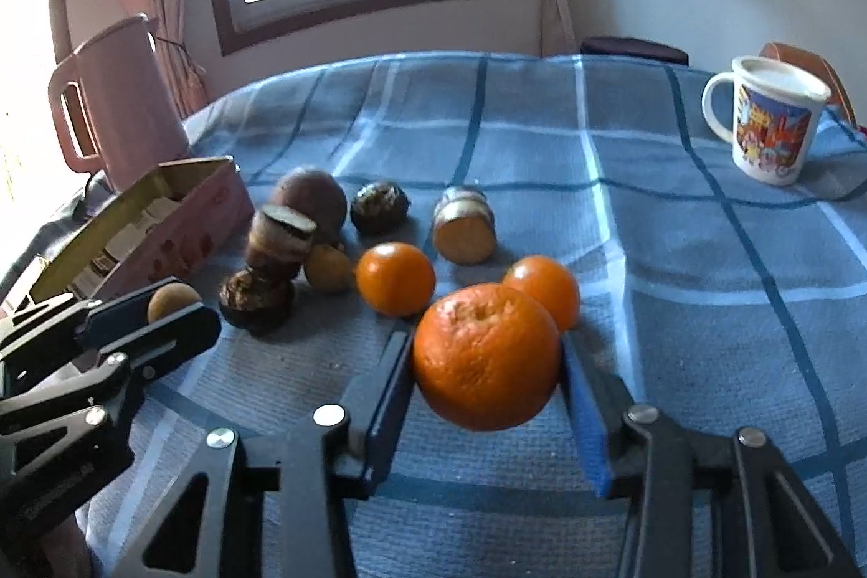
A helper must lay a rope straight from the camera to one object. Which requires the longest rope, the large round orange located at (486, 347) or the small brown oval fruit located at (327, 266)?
The small brown oval fruit
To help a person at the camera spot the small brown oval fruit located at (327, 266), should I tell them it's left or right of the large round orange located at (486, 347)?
Left
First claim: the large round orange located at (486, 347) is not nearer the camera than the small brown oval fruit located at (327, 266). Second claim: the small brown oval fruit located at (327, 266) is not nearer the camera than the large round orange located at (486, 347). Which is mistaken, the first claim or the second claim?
The first claim
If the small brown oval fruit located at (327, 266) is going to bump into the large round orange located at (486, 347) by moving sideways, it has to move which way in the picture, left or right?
Right
